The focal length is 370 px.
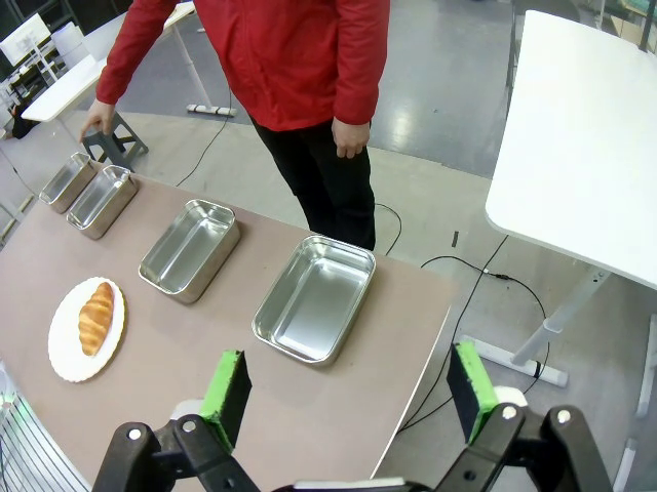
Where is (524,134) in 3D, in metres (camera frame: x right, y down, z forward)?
(0.427, -0.260, 0.708)

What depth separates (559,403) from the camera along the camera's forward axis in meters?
1.133

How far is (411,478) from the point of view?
111.8 cm

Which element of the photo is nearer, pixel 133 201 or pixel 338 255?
pixel 338 255

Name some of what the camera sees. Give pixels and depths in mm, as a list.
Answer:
- bread (94,319): 579 mm

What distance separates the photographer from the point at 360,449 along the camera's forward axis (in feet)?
1.444

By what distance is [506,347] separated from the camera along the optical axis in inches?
51.21

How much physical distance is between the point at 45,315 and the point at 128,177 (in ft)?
1.245

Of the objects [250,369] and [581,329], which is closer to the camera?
[250,369]

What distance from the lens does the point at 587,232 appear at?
559mm

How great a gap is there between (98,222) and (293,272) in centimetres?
50.3

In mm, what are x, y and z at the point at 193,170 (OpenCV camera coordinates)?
(-875, -533, 2244)

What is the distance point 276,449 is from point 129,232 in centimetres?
56.2

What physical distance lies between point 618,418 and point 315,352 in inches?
53.27

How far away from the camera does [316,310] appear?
1.849 feet

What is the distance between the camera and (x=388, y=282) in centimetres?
56.5

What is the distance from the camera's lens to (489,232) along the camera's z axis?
1.594 m

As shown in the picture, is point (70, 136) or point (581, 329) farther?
point (70, 136)
